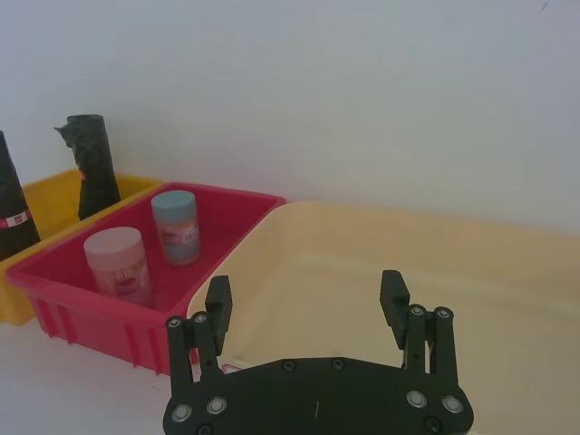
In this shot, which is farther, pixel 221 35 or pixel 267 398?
pixel 221 35

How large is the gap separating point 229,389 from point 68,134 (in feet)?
1.41

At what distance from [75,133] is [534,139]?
0.50 metres

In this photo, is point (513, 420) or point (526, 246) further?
point (526, 246)

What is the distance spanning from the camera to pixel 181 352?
133mm

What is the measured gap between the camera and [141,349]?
285 mm

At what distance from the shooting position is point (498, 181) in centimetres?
36.7

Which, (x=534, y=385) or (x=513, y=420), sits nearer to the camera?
(x=513, y=420)

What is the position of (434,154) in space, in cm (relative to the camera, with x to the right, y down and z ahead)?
(15.5, -6.7, 37.7)

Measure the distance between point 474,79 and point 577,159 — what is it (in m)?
0.12

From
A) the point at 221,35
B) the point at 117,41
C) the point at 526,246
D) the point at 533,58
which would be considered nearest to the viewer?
the point at 533,58

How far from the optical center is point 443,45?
332 millimetres

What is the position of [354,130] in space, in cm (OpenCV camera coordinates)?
(7.4, -9.6, 39.4)

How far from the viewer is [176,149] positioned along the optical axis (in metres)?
0.49

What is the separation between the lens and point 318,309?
1.197ft

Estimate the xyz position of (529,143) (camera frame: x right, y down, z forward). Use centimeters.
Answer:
(23.4, -7.2, 34.3)

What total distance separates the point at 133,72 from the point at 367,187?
32.9 cm

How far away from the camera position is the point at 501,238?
36.3 cm

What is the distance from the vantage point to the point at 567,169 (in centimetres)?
34.2

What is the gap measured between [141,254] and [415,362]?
10.67 inches

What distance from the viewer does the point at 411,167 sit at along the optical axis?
390mm

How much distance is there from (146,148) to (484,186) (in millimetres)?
432

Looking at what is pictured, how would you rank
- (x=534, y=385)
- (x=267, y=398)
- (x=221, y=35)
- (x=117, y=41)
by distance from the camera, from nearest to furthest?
(x=267, y=398) → (x=534, y=385) → (x=221, y=35) → (x=117, y=41)
